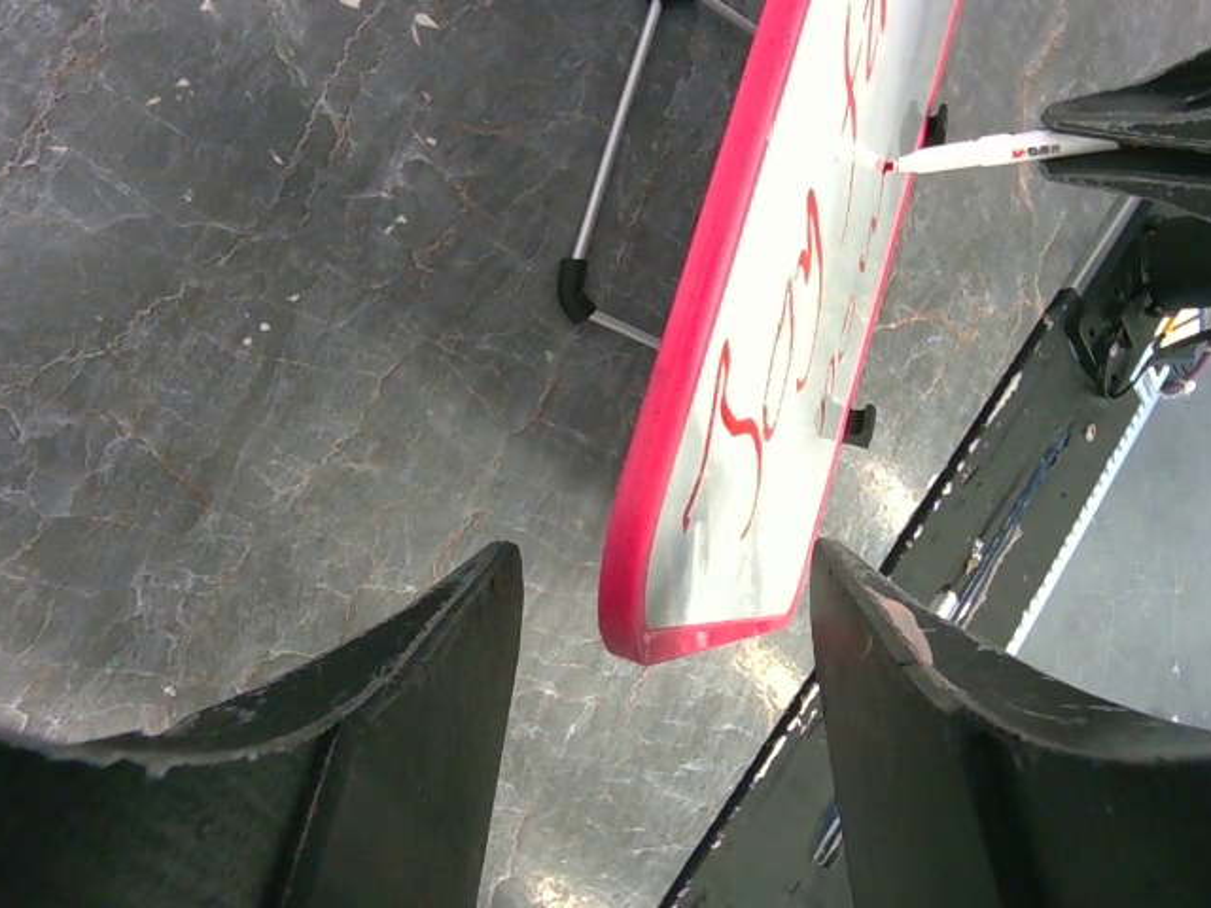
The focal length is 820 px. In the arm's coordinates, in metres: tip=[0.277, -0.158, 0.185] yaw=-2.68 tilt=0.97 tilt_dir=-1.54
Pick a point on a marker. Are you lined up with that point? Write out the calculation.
Marker: pixel (1003, 150)
Going straight down, the gripper lands at: (662, 558)
Offset right in the picture ≈ 0.159 m
Offset up in the picture ≈ 0.114 m
Picture right, in the arm's axes = (cos(yaw), sin(yaw)) = (cos(-2.68), sin(-2.68)) = (-0.895, -0.445)
Picture up, in the arm's axes = (-sin(yaw), cos(yaw)) = (0.445, -0.895)
Move = offset right * picture right + offset up * picture up = 0.159 * (-0.895, -0.445) + 0.114 * (0.445, -0.895) = (-0.092, -0.173) m
New position = tip + move = (0.277, -0.158) + (-0.092, -0.173) = (0.185, -0.331) m
Distance to move = sqrt((-0.092)^2 + (-0.173)^2) = 0.196 m
Lined up (within 0.02 m)? 0.196 >= 0.02, so no
